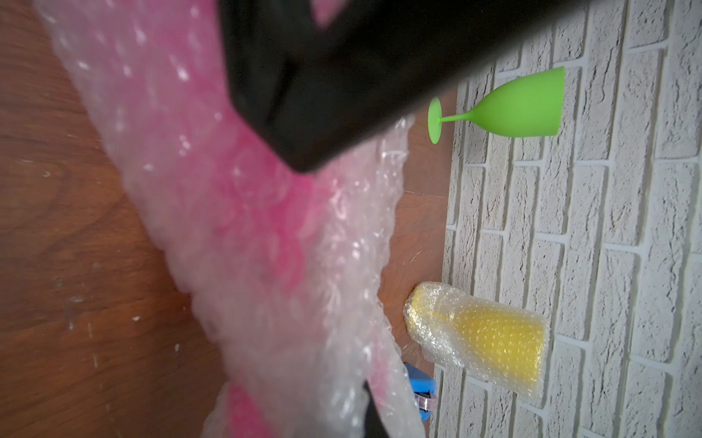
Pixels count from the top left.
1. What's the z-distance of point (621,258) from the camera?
about 40.5 cm
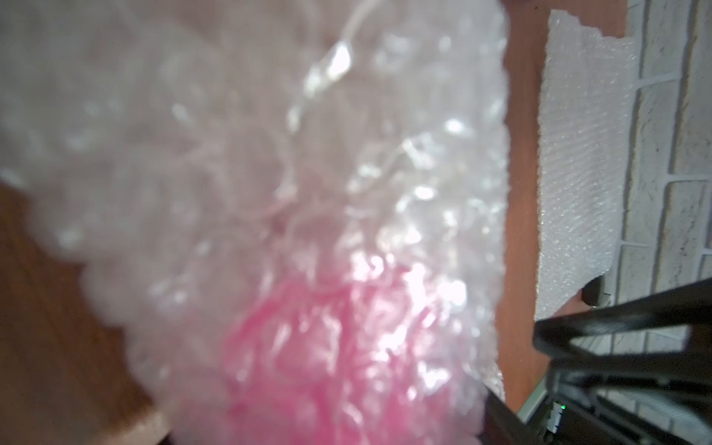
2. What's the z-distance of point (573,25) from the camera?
about 24.9 cm
